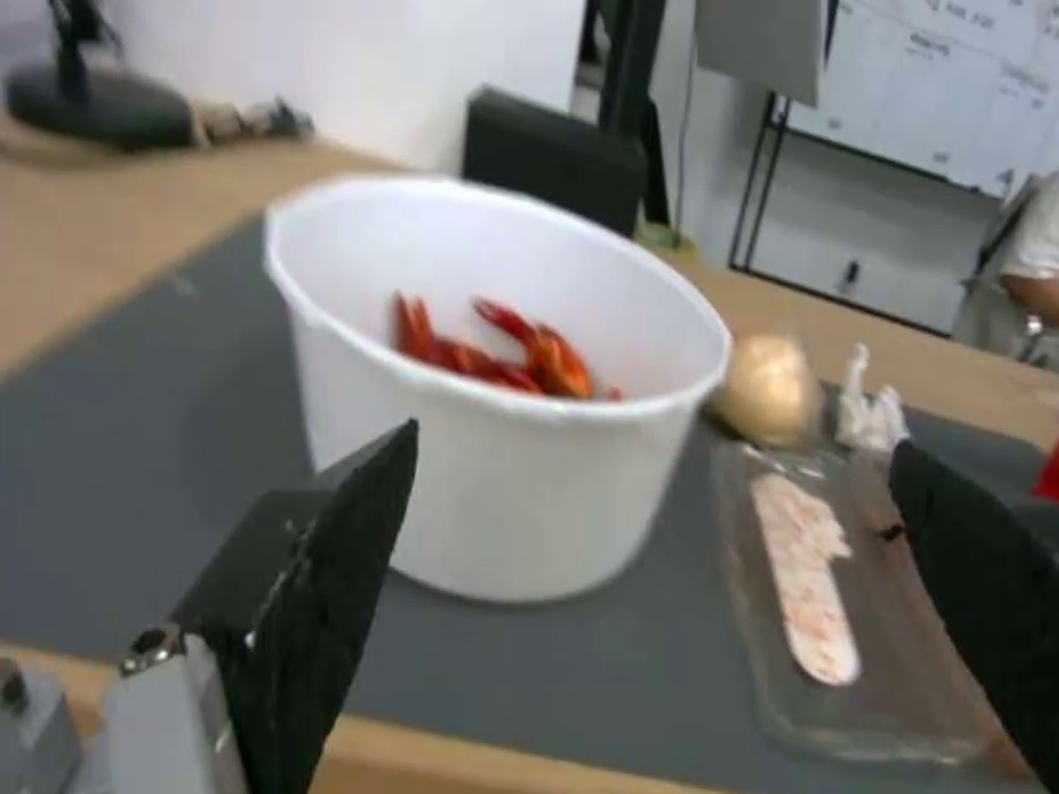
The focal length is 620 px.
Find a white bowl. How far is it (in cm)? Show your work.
Position in the image: (539, 491)
Opposite edges: (284, 297), (668, 479)
Apparent span = √((668 − 284)² + (479 − 297)²) = 425 px
Real span ≈ 17.5 cm
Depth = focal length × real span ÷ apparent span = 620 × 17.5 ÷ 425 = 25.5 cm
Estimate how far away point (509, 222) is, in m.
0.41
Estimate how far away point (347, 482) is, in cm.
9.8
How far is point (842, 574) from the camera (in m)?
0.38
